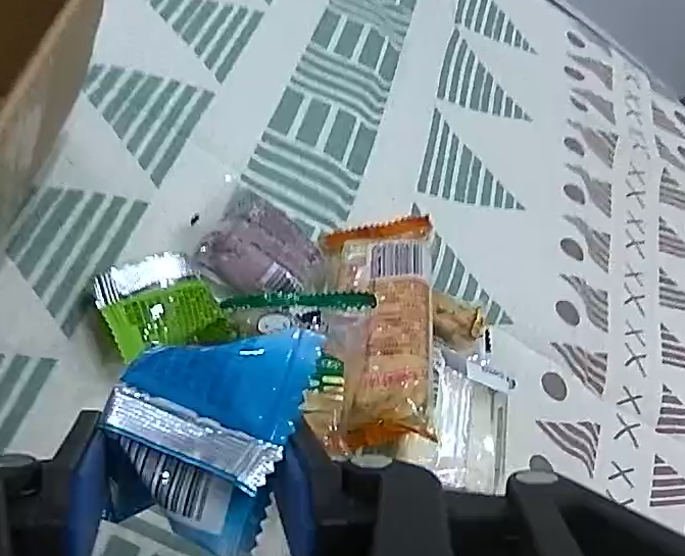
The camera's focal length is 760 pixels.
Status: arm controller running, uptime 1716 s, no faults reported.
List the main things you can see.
Wrapped snack packets, patterned cloth, cardboard box edge, gripper
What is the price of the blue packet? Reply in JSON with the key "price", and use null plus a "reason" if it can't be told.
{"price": null, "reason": "The photo doesn't show what the packet costs."}
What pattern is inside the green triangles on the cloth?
Stripes
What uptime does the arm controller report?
The arm controller reports an uptime of 1716 s.
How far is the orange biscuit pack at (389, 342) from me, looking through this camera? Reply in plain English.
Close to 0.282 m.
